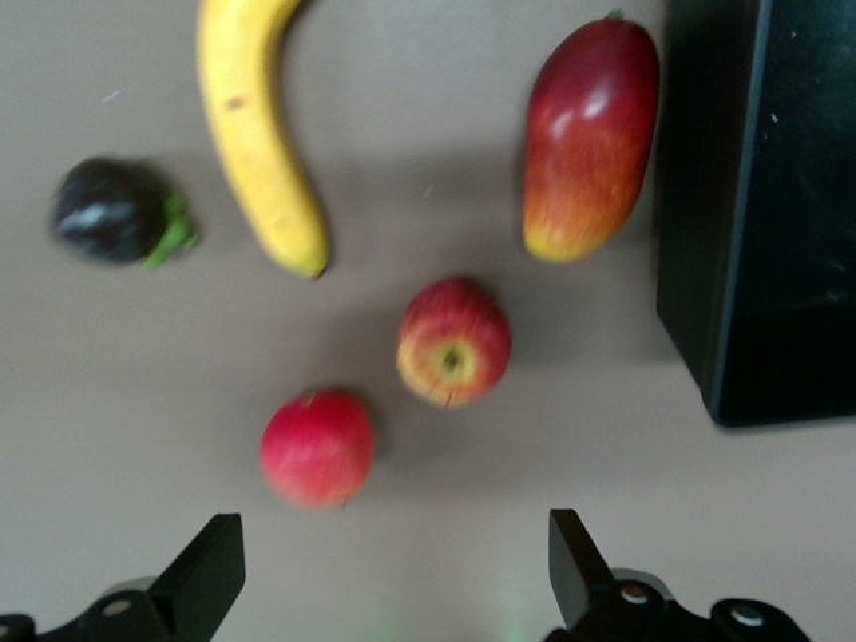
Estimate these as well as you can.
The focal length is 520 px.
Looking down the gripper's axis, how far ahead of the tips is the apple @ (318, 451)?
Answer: Still 17.1 cm.
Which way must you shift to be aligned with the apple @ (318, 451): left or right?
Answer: I'm going with left.
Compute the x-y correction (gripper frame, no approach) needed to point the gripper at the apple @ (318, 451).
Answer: It's 6.4 cm to the left and 3.4 cm down.
